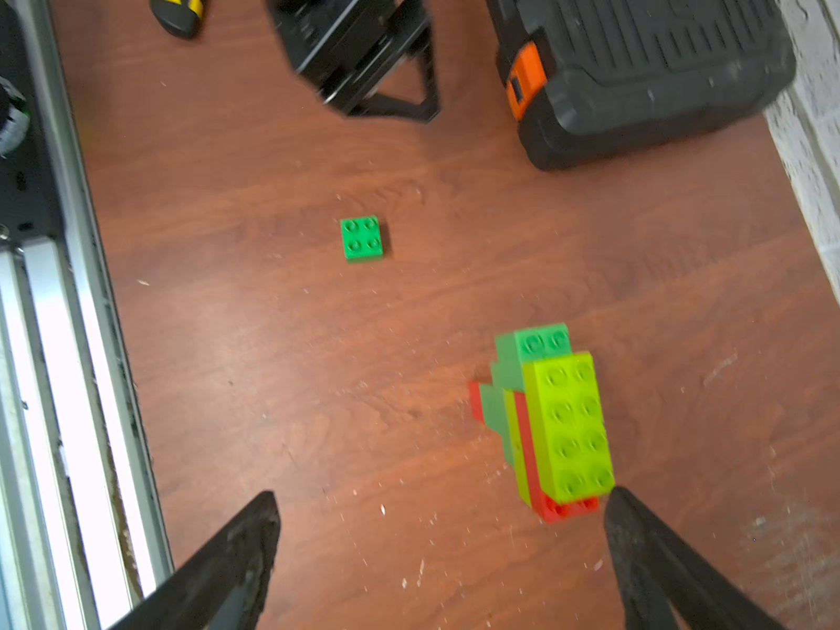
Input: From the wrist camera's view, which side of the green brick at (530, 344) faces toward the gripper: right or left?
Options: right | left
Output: left
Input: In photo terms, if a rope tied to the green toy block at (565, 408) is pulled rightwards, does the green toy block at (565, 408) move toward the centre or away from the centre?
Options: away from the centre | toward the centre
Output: away from the centre
